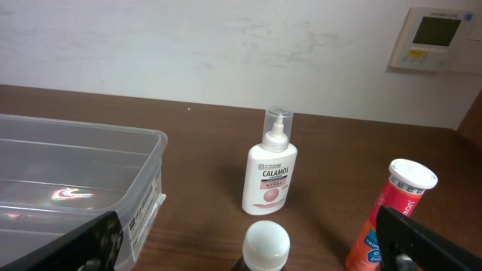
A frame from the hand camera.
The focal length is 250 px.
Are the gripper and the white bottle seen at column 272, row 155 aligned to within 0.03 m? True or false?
False.
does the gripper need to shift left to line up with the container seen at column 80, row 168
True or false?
True.
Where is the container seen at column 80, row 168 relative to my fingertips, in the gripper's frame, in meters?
Left 0.207 m, down 0.100 m, forward 0.196 m.
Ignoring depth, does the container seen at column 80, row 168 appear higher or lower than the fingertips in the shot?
Higher.
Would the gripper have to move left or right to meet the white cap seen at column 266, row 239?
Right.
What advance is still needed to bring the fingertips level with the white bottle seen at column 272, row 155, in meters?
About 0.171 m.
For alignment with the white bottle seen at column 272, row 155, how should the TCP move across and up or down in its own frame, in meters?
Right 0.037 m, down 0.065 m.
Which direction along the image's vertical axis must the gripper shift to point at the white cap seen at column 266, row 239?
Down.
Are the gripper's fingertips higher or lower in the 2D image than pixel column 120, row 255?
Higher.
